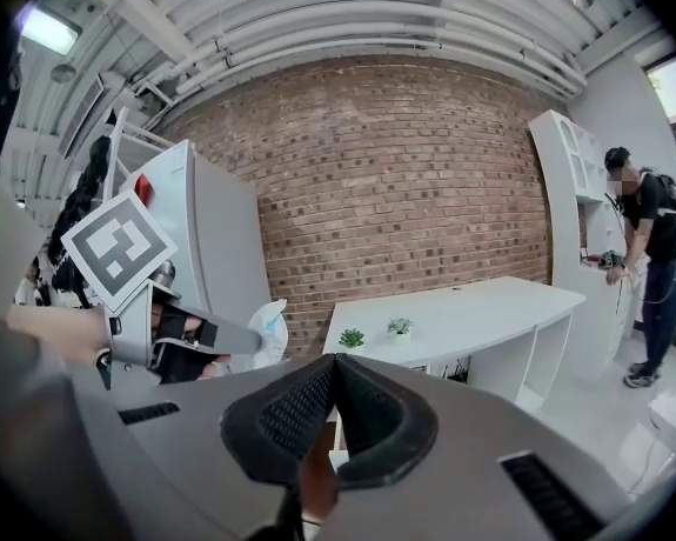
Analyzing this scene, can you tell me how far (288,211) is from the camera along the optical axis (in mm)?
1046

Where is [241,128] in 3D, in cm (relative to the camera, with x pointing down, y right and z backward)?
(-103.5, -70.1, -99.3)

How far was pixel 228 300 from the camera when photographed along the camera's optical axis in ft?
2.16

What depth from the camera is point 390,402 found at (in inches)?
2.40

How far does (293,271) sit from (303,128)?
0.94m

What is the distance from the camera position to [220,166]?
3.411 ft

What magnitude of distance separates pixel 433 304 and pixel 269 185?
1179 millimetres

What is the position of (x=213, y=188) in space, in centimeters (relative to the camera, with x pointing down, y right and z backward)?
(-33.2, -50.6, -59.6)

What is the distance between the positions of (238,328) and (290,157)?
45.93 inches

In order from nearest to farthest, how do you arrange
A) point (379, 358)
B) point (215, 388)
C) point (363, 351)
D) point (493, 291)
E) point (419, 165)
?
point (215, 388) < point (379, 358) < point (363, 351) < point (493, 291) < point (419, 165)

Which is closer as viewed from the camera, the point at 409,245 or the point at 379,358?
the point at 379,358

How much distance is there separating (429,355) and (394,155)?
108.0 cm

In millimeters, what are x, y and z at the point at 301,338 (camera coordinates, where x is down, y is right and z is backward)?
(460, -246, -1154)

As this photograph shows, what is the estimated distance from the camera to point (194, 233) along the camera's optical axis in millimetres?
495

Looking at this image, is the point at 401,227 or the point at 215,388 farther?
the point at 401,227

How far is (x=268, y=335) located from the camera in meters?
0.19

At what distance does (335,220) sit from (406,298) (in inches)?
24.13

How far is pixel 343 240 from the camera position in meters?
1.05

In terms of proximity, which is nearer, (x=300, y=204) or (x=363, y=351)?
(x=363, y=351)

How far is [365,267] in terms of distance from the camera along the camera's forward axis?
1060mm

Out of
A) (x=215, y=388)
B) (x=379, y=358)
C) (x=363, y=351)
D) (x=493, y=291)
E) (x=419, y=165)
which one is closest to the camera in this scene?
(x=215, y=388)

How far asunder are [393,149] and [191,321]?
1.24 m

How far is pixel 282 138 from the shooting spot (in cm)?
98.6
